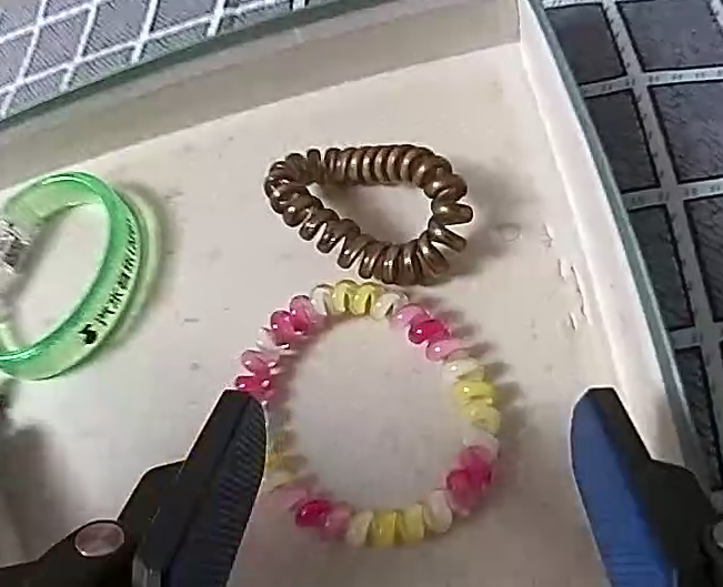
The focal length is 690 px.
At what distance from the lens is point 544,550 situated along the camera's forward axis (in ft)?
0.48

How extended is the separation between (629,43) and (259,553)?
0.637ft

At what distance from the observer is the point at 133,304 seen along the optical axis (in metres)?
0.21

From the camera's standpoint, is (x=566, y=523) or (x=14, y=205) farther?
(x=14, y=205)

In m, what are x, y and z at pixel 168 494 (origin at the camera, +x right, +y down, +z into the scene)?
(-0.027, 0.028, 0.090)

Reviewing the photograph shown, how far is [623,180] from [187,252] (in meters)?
0.14

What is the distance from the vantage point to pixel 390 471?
0.542 ft

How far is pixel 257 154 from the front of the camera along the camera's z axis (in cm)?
22.4

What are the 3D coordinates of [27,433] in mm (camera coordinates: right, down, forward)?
(-109, 47, 201)

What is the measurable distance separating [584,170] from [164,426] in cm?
13.5

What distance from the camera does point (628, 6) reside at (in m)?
0.21

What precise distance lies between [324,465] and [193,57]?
0.14 metres

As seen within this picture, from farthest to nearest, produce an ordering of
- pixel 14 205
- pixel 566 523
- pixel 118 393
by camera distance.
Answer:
pixel 14 205 > pixel 118 393 > pixel 566 523

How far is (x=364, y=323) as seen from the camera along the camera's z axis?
185 mm

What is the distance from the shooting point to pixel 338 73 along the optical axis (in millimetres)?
225

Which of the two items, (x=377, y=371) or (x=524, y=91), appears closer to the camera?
(x=377, y=371)

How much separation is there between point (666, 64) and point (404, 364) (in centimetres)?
13.0

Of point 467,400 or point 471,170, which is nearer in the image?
point 467,400

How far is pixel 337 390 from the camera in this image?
0.586 feet

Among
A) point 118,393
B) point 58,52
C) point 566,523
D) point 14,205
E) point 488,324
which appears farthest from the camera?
point 58,52

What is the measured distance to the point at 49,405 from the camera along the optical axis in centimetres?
20.4

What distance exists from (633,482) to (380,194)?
131mm

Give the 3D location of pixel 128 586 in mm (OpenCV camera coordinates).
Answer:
(-29, 36, 75)
